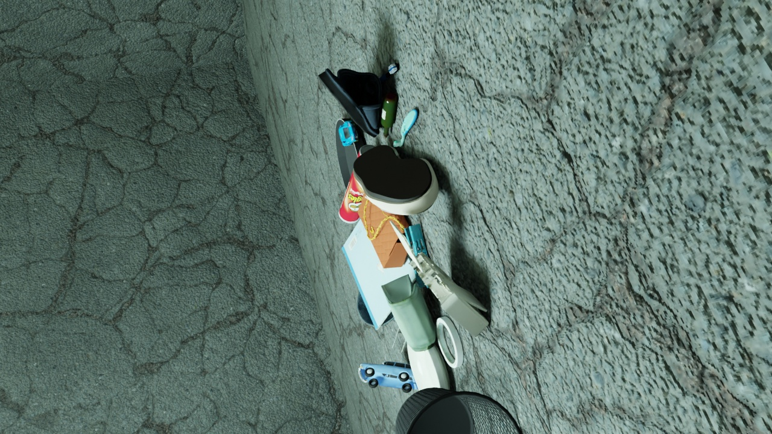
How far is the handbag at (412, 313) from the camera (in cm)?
106.5
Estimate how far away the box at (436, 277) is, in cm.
84.2
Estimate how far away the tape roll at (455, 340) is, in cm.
101.3
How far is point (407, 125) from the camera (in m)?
0.962
